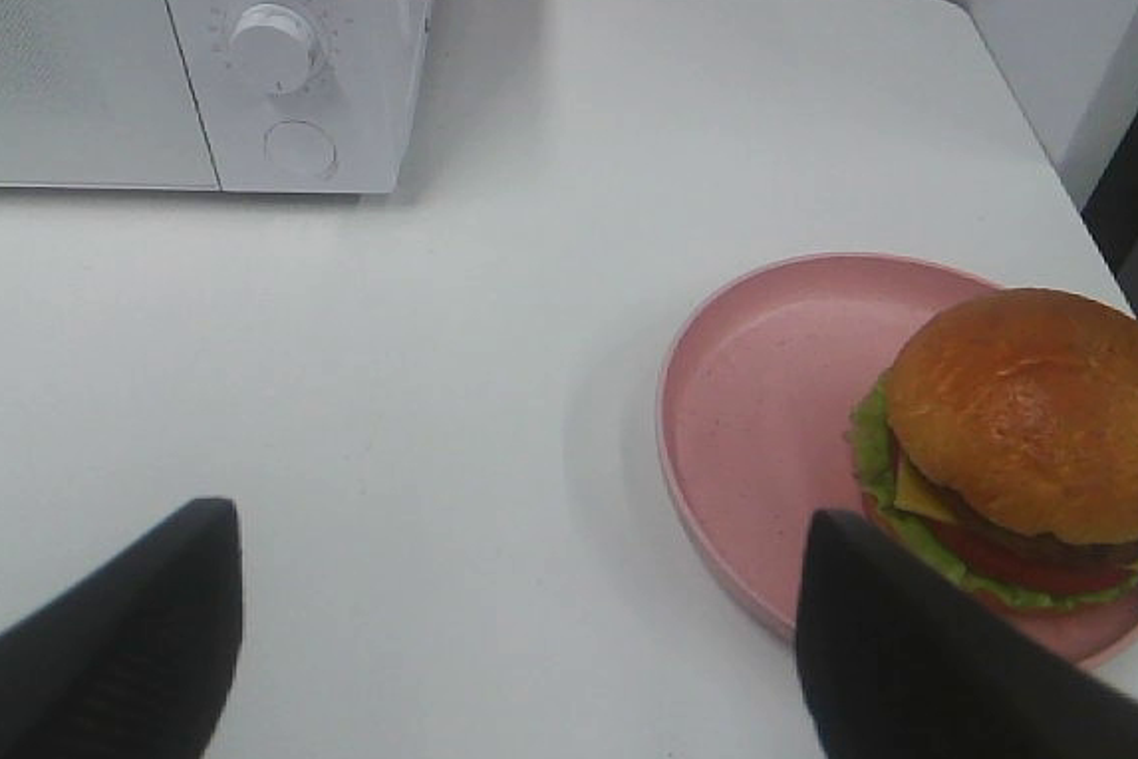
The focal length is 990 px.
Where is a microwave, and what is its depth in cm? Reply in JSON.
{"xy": [106, 32], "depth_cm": 45.3}
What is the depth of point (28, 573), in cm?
38.8
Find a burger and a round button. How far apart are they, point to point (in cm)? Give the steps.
Burger: at (1007, 440), depth ≈ 31.1 cm
Round button: at (296, 144), depth ≈ 50.2 cm
Gap across the image ≈ 29.3 cm
Depth gap = 50.2 - 31.1 = 19.1 cm
Total distance = sqrt(gap across the image^2 + depth gap^2) = sqrt(29.3^2 + 19.1^2) = 35.0 cm
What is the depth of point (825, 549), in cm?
11.3
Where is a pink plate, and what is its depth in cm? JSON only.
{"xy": [773, 362], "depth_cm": 45.0}
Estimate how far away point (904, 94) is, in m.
0.60
